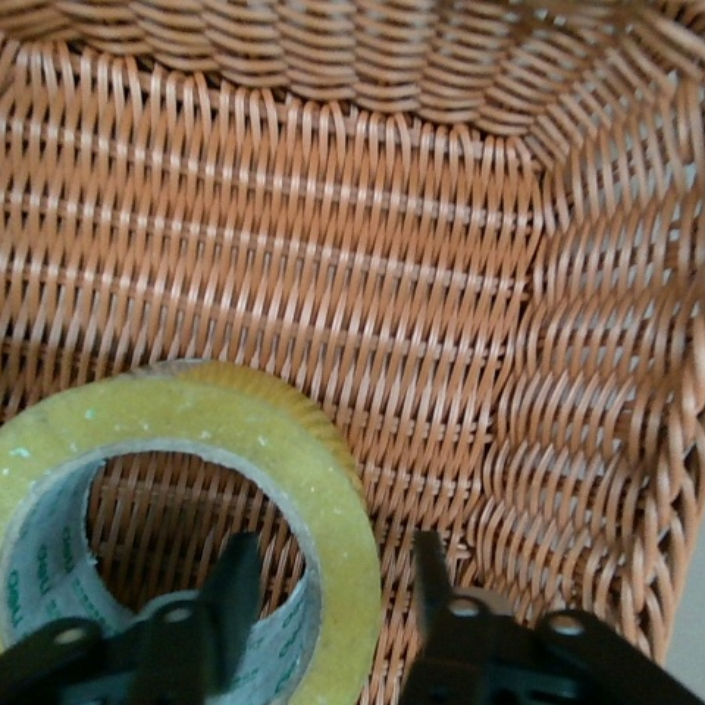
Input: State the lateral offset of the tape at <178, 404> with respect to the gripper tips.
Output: Left by 1.4 in.
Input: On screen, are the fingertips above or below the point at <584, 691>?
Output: Above.
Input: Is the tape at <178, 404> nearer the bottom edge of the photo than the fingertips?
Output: No.
